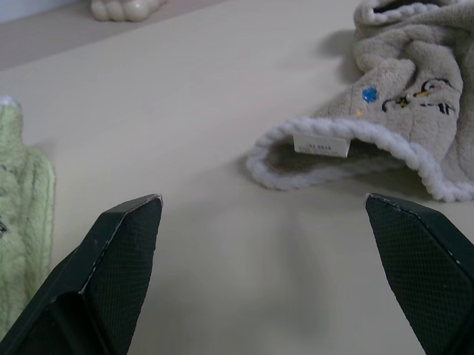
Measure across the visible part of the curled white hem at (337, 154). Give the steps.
Actual span ≈ 9.5 cm
Opposite edges: (252, 149), (439, 162)
Span in the image = sqrt((439 - 252)^2 + (162 - 149)^2) = 187 px
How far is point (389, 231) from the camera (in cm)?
8.7
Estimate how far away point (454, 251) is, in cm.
6.3
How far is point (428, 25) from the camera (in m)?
0.199
